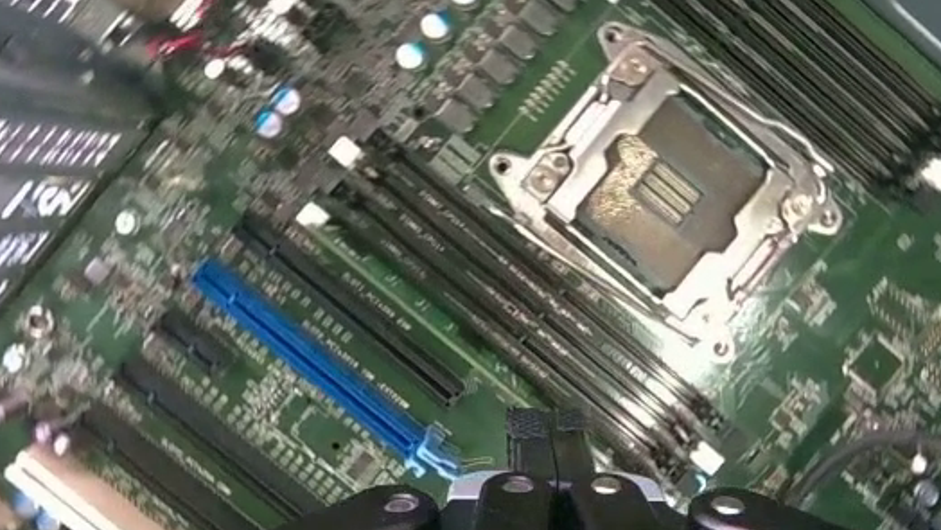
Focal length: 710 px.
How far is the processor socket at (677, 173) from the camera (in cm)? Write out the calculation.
Actual span ≈ 7.5 cm
Endpoints: (601, 282), (734, 94)
Apparent span = sqrt((734 - 601)^2 + (282 - 94)^2) = 230 px
Distance = focal length * actual span / apparent span = 710 * 7.5 / 230 = 23.2 cm
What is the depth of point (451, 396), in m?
0.227
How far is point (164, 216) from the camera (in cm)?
23.1
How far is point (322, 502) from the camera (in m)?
0.234
